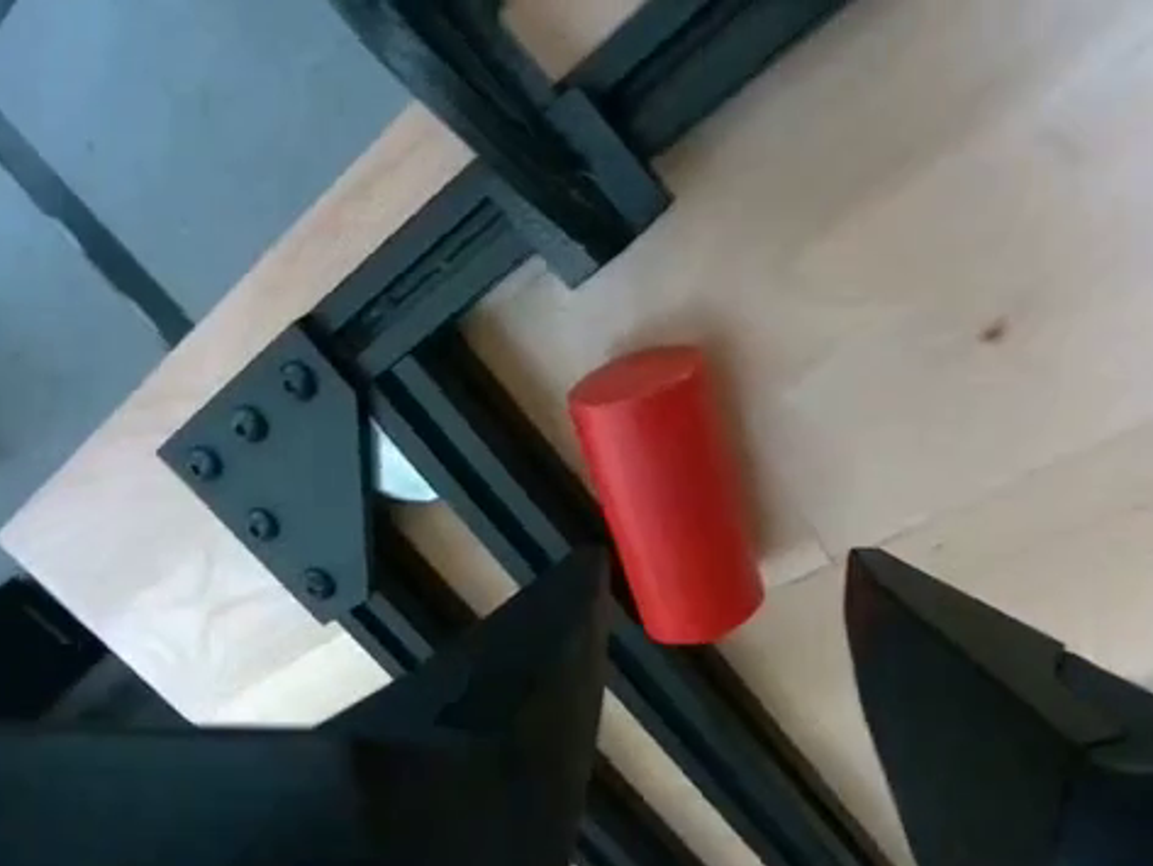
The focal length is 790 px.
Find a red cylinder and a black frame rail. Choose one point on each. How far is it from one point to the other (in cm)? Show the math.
Red cylinder: at (642, 406), depth: about 15.4 cm
Black frame rail: at (556, 196), depth: about 13.4 cm
Gap in the image plane: about 3.8 cm
Depth gap = 15.4 - 13.4 = 2.0 cm
Straight-line distance = sqrt(gap in the image plane^2 + depth gap^2) = sqrt(3.8^2 + 2.0^2) = 4.3 cm
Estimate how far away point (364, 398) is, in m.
0.173
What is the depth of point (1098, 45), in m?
0.131
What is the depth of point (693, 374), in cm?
15.7
